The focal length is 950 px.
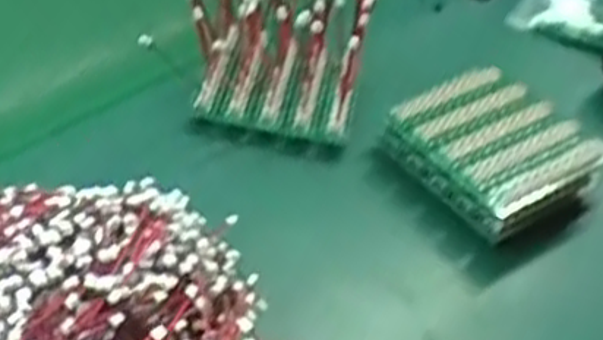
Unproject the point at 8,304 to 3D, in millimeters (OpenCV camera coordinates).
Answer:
(-109, 50, 349)

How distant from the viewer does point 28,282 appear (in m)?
0.355

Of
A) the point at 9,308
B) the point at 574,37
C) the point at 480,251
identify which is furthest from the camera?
the point at 574,37

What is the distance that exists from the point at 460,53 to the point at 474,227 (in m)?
0.311

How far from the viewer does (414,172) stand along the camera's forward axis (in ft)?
1.635

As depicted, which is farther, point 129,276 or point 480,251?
point 480,251

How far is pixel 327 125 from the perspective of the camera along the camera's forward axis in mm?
528

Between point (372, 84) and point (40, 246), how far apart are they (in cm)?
57.1

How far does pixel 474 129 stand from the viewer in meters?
0.500

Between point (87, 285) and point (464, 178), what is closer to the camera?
point (87, 285)

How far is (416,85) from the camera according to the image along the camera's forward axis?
0.856 metres

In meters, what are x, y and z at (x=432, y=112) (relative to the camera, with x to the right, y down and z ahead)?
(0.068, -0.030, 0.505)

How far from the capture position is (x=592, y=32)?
66.1 centimetres

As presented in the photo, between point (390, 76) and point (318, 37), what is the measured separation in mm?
357

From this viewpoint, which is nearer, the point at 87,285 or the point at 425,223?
the point at 87,285

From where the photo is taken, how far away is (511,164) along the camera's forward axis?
488 mm

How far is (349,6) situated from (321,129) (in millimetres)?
69

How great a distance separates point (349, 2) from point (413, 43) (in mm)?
284

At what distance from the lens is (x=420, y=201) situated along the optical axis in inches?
19.44

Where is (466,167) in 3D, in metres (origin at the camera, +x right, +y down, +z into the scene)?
(0.081, -0.001, 0.480)

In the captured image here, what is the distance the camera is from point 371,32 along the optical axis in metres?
0.843

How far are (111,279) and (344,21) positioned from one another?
23.4 centimetres

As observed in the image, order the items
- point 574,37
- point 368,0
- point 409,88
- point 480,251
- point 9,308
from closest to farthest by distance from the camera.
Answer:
point 9,308, point 480,251, point 368,0, point 574,37, point 409,88
